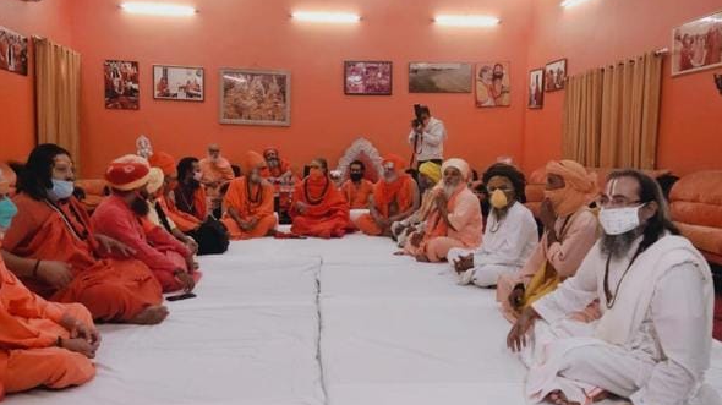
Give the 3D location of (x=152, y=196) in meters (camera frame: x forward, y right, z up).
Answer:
(4.71, -1.55, 0.05)

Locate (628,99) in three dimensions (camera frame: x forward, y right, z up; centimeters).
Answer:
(699, 296, 114)

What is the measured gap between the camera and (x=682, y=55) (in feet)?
20.2

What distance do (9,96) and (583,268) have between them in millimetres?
6841

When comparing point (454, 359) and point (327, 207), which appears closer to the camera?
point (454, 359)

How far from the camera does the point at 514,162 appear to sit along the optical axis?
10.1 m

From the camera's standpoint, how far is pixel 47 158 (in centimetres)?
324

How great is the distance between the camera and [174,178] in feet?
20.0

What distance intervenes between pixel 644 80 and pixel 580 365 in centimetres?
529

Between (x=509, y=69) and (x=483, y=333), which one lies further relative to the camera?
(x=509, y=69)

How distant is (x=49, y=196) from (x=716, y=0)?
5.67 metres

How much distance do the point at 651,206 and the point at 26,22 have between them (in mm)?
7632

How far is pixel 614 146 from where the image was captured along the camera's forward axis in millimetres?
7169

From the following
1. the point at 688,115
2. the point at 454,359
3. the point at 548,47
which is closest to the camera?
the point at 454,359

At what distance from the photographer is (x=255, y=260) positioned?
514cm

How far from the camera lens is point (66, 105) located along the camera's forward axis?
8.49 m

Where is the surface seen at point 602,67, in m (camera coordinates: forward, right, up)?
(7.62, 2.92, 1.62)

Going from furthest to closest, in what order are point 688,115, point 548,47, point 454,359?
1. point 548,47
2. point 688,115
3. point 454,359

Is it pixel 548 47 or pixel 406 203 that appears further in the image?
pixel 548 47

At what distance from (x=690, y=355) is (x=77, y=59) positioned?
9021mm

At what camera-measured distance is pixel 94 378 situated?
2.50m

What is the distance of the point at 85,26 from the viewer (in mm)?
9175

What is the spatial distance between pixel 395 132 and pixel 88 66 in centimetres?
464
